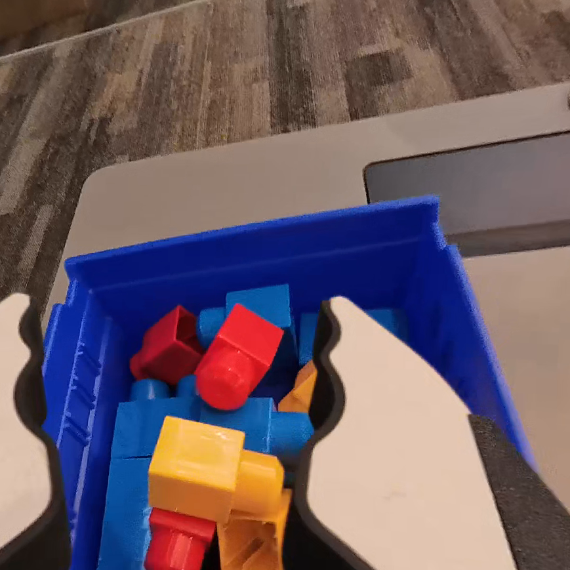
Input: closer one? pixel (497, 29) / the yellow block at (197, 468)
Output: The yellow block at (197, 468) is closer.
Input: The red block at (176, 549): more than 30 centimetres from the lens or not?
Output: nope
